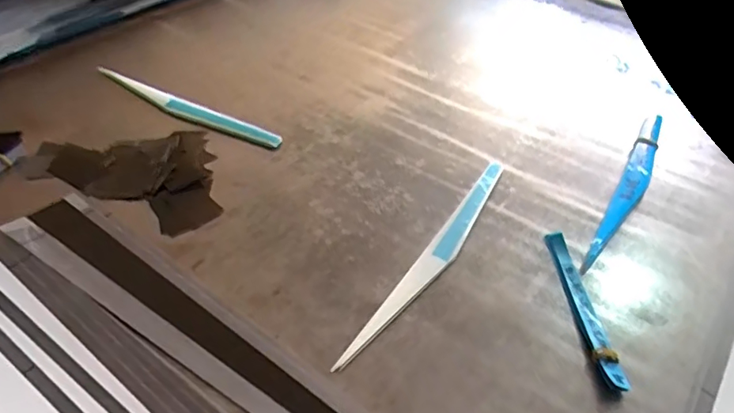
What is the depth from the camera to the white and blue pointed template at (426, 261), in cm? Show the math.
Edge pixels: (499, 163), (338, 370)
Actual span across the line of sight ~ 32.7 cm
Span in pixels = sqrt((499 - 338)**2 + (370 - 163)**2) = 262 px
Focal length ~ 530 px
Distance = focal length * actual span / span in pixels = 530 * 32.7 / 262 = 66.1 cm
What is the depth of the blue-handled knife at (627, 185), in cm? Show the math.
Edge pixels: (652, 116), (583, 275)
Actual span across the line of sight ~ 24.7 cm
Span in pixels = sqrt((652 - 583)**2 + (275 - 116)**2) = 173 px
Distance = focal length * actual span / span in pixels = 530 * 24.7 / 173 = 75.7 cm
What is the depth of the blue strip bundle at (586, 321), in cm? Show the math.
Edge pixels: (548, 233), (620, 392)
Actual span across the line of sight ~ 19.8 cm
Span in pixels = sqrt((620 - 548)**2 + (392 - 233)**2) = 175 px
Distance = focal length * actual span / span in pixels = 530 * 19.8 / 175 = 60.0 cm
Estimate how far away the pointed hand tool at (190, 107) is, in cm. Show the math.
Edge pixels: (98, 70), (282, 141)
Actual span across the line of sight ~ 30.7 cm
Span in pixels = sqrt((282 - 98)**2 + (141 - 70)**2) = 197 px
Distance = focal length * actual span / span in pixels = 530 * 30.7 / 197 = 82.6 cm
